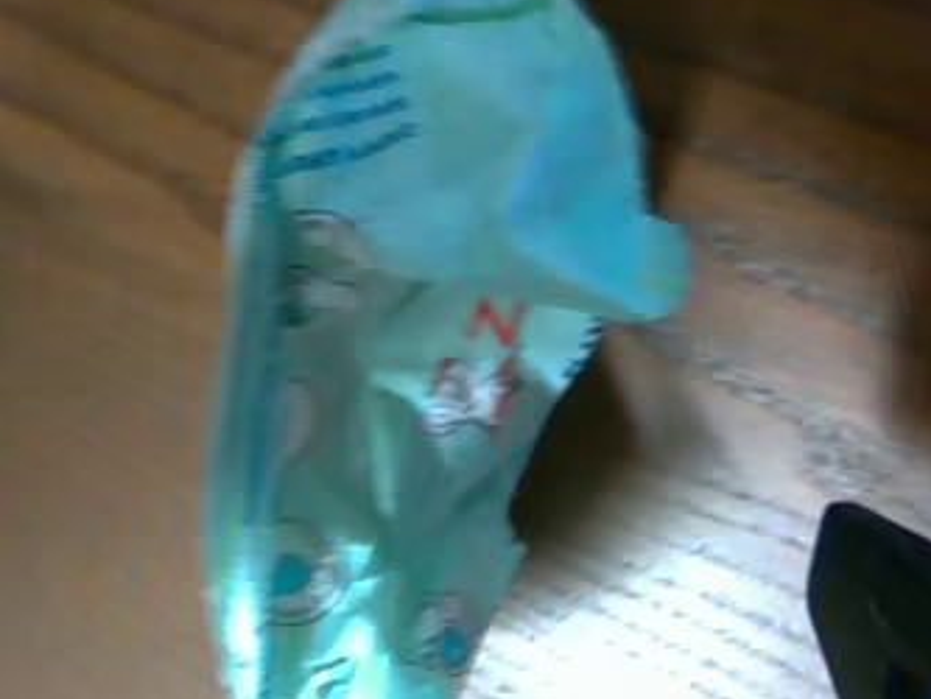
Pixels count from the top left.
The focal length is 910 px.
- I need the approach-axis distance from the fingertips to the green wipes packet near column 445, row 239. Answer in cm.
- 1.8cm
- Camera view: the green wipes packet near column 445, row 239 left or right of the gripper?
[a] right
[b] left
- a
